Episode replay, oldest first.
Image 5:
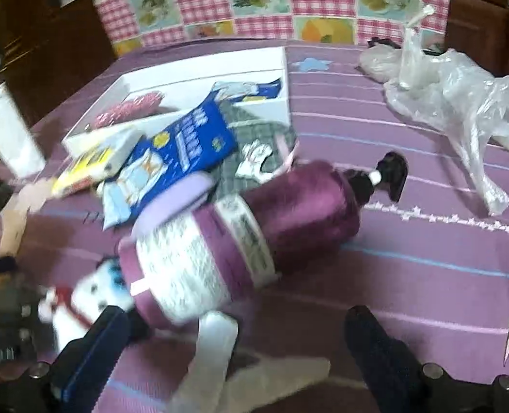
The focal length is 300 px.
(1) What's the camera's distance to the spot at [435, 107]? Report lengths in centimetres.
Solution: ~24.1 cm
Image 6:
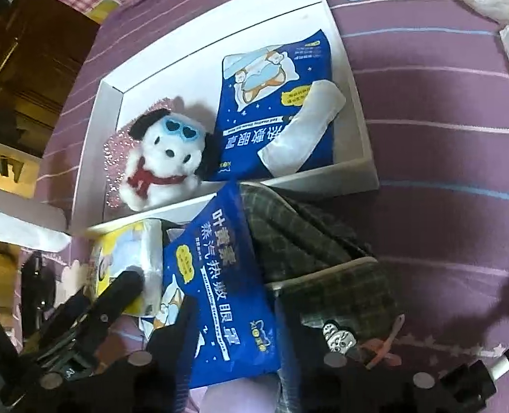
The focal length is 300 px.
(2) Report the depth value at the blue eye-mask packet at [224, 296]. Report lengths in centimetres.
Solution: ~14.5 cm
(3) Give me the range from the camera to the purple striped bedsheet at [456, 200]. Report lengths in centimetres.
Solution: ~14.0 cm
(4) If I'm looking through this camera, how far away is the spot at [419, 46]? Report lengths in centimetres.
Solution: ~17.1 cm
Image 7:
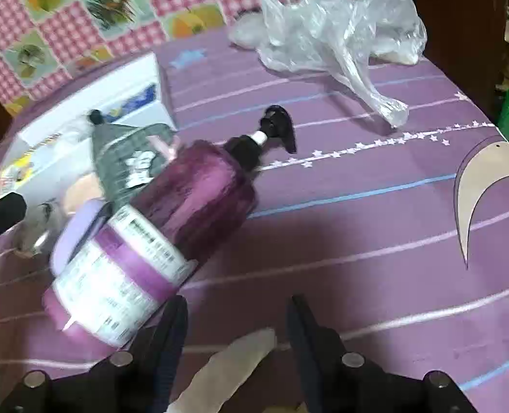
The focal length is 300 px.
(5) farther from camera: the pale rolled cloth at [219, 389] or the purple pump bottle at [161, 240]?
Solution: The purple pump bottle
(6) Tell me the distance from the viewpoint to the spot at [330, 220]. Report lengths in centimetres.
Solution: ~18.0 cm
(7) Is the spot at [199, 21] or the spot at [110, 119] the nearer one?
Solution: The spot at [110, 119]
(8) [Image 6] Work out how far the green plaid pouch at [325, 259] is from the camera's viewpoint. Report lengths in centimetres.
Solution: ~12.4 cm
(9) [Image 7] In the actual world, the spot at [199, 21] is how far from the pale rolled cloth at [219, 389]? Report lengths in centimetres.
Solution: ~59.8 cm
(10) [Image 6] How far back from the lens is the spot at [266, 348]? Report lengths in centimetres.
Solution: ~12.4 cm
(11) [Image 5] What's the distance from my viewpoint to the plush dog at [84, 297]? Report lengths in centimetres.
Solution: ~15.0 cm
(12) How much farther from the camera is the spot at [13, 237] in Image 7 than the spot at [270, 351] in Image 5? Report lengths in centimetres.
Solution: 10.9 cm
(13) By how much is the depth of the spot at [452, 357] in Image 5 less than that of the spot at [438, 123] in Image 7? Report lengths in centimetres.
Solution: 8.3 cm
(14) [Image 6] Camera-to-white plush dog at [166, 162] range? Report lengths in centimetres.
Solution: ~19.6 cm
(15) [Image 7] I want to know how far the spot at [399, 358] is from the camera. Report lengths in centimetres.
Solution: ~12.0 cm
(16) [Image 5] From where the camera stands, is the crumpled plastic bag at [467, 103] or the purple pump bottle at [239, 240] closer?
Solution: The purple pump bottle
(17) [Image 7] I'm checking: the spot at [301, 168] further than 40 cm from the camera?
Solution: No
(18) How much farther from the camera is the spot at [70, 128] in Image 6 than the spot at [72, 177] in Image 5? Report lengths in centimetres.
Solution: 15.9 cm
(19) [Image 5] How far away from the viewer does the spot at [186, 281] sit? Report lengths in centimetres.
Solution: ~13.8 cm
